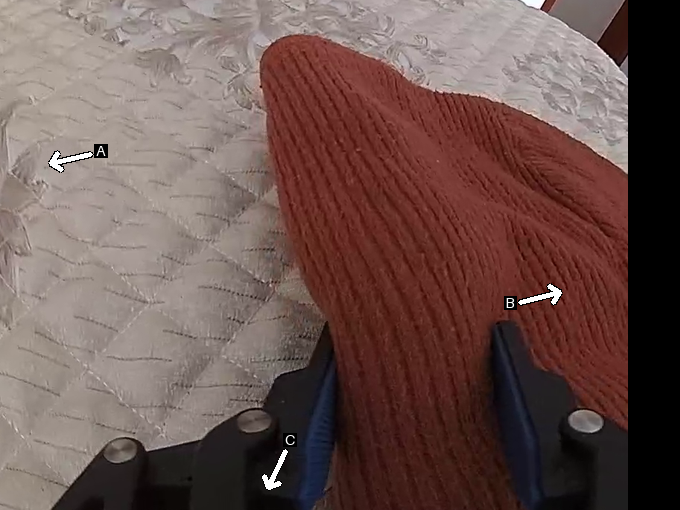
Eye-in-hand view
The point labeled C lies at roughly 7 cm from the camera.
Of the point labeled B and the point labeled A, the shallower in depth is the point labeled B.
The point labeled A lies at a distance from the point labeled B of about 19 cm.
